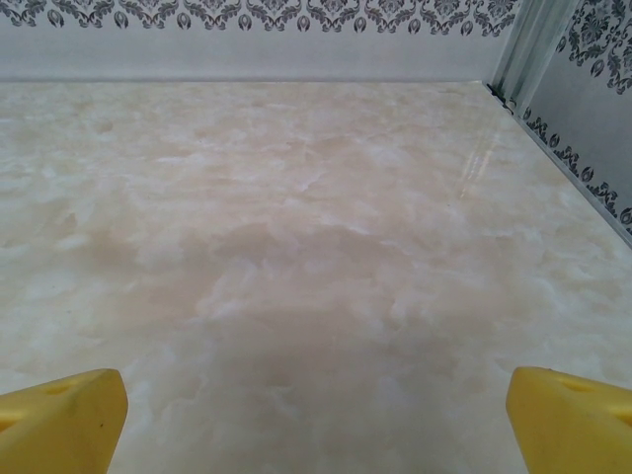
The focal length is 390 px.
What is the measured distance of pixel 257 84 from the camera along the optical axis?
15.49 inches

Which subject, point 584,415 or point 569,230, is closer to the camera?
point 584,415

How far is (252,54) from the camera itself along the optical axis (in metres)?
0.414

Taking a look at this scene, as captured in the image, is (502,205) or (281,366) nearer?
(281,366)

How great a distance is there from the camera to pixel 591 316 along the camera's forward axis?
0.218m

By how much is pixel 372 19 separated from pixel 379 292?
12.67 inches

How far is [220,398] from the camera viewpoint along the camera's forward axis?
176mm

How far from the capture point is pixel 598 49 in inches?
14.27

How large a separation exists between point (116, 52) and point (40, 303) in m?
0.301

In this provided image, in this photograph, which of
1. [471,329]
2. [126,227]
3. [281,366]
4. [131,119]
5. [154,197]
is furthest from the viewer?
[131,119]

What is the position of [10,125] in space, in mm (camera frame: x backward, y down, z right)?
(-315, -95, -251)

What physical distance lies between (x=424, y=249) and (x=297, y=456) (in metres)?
0.143

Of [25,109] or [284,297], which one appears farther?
[25,109]

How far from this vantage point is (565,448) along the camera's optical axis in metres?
0.074

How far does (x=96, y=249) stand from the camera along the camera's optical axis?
0.757 feet

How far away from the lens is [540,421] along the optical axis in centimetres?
8.2

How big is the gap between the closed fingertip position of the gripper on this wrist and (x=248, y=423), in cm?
9.3

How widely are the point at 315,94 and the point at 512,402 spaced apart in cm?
35.1

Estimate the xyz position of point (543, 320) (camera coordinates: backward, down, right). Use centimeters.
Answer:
(-21.4, 4.4, 12.7)

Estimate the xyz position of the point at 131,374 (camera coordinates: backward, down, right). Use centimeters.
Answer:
(-18.1, 6.3, -8.6)

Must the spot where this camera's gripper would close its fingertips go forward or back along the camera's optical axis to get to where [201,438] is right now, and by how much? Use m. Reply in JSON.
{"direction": "forward", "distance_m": 0.070}

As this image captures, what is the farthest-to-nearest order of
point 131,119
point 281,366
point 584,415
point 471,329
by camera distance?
1. point 131,119
2. point 471,329
3. point 281,366
4. point 584,415

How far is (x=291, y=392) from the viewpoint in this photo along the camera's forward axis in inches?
7.08

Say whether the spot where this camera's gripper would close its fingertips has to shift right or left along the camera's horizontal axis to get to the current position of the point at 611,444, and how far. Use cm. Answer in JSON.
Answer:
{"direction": "right", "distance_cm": 4.8}

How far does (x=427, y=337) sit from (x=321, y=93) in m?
0.276

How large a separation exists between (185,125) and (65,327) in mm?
198

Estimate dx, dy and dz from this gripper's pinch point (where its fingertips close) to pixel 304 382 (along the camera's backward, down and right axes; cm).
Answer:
(-9.0, 3.1, -0.6)
